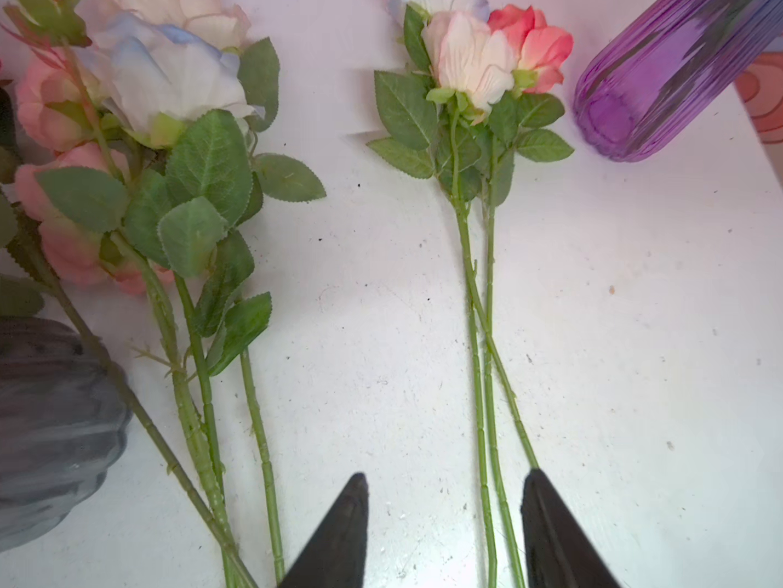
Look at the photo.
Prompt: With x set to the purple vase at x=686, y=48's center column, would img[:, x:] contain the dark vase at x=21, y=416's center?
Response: no

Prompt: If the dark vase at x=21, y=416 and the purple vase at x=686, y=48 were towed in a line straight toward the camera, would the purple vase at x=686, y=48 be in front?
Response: no

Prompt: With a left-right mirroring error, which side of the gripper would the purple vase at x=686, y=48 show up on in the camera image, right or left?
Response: left

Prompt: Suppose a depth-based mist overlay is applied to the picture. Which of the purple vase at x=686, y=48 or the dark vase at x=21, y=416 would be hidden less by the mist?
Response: the dark vase

